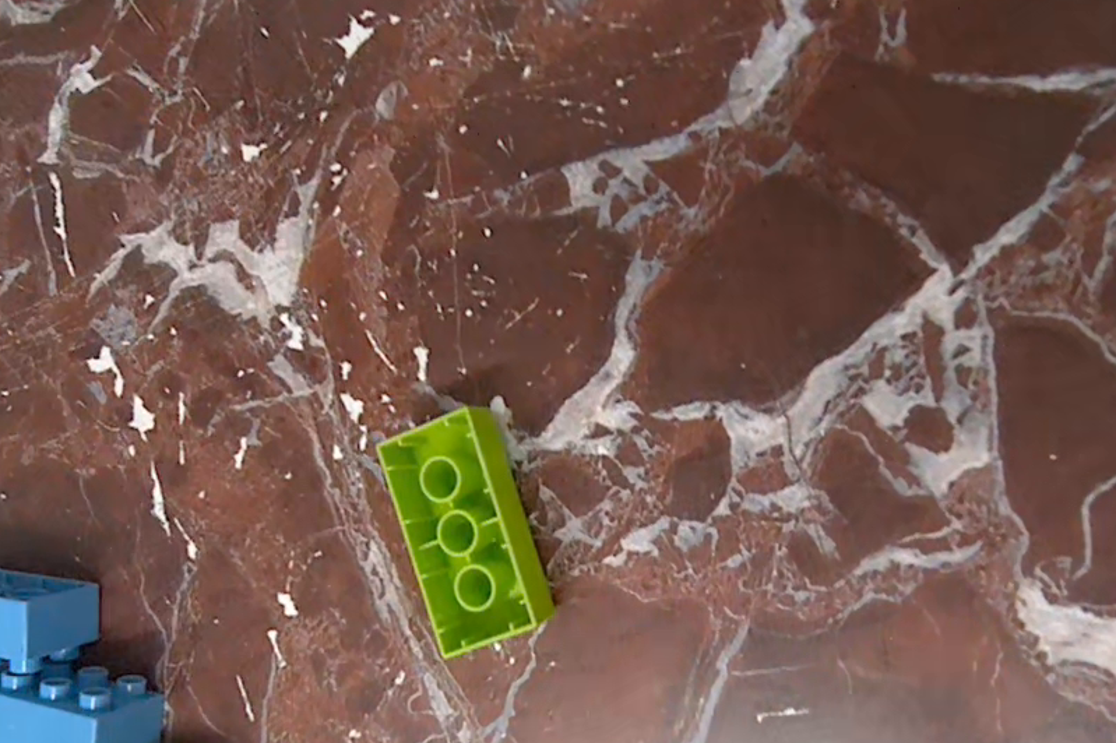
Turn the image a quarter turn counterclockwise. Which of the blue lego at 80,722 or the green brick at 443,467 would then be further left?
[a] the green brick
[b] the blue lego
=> a
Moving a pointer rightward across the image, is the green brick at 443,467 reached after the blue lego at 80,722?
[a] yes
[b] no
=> a
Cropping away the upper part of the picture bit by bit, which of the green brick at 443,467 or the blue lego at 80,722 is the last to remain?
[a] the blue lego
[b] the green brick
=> a
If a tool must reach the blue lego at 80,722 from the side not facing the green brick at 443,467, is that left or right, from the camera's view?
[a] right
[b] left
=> b
